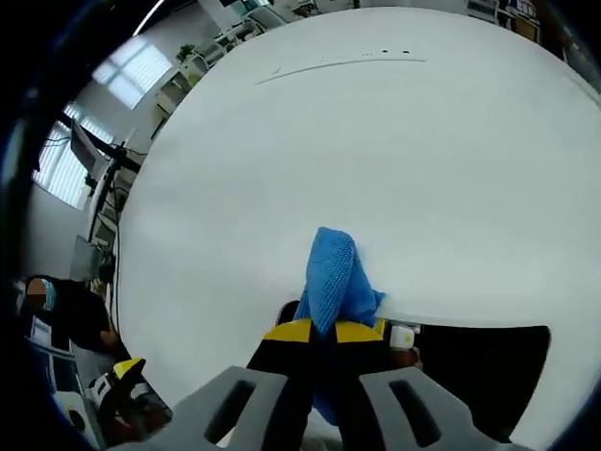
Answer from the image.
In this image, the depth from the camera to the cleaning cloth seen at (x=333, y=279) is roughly 10.3 centimetres.
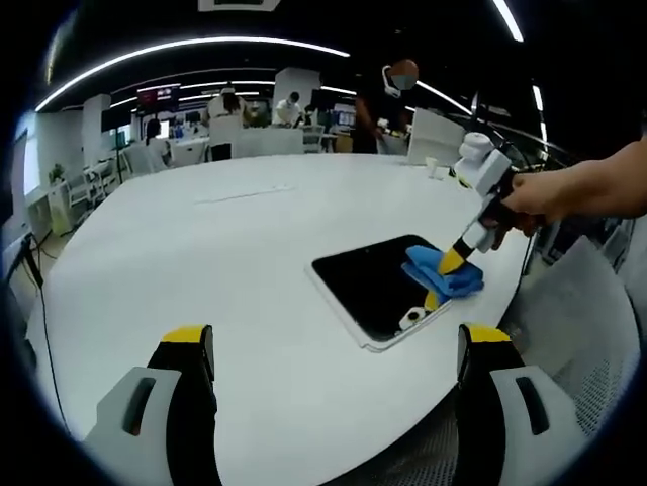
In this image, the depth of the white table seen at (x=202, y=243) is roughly 34.1 centimetres.
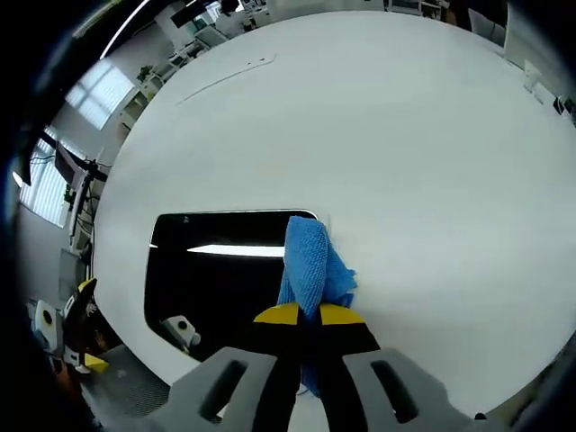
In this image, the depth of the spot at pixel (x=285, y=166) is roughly 17.8 centimetres.
